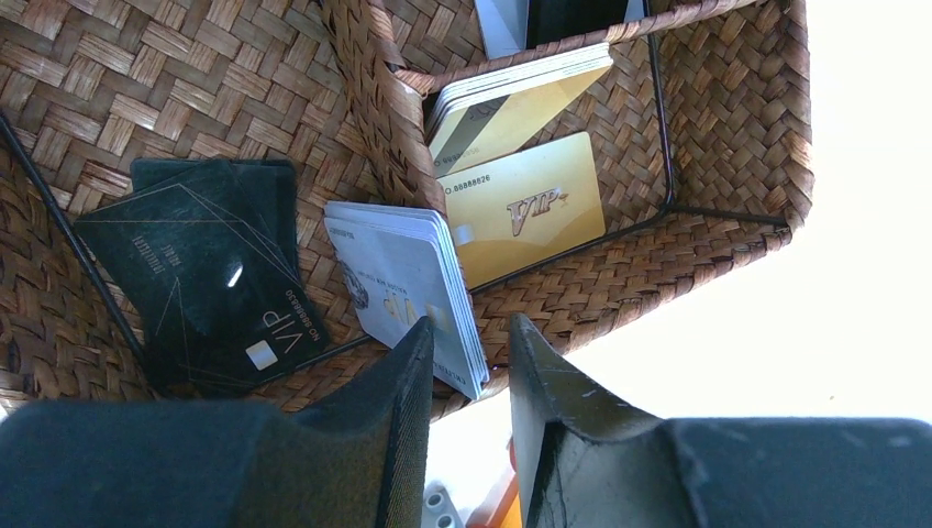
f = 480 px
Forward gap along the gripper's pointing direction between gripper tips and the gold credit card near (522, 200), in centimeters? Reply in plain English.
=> Along the tool axis, the gold credit card near (522, 200) sits beyond the tool tip by 9.1 cm.
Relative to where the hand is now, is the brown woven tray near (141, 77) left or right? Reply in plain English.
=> The side of the gripper that the brown woven tray near (141, 77) is on is the left.
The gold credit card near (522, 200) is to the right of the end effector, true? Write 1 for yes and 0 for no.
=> 1
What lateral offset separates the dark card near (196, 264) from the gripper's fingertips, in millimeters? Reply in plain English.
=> Measured left/right from the fingertips, the dark card near (196, 264) sits 109 mm left.
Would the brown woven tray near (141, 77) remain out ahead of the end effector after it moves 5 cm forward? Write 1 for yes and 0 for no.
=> 1
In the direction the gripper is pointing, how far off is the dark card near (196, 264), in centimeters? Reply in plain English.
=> The approach depth from the fingertips to the dark card near (196, 264) is about 3.8 cm.
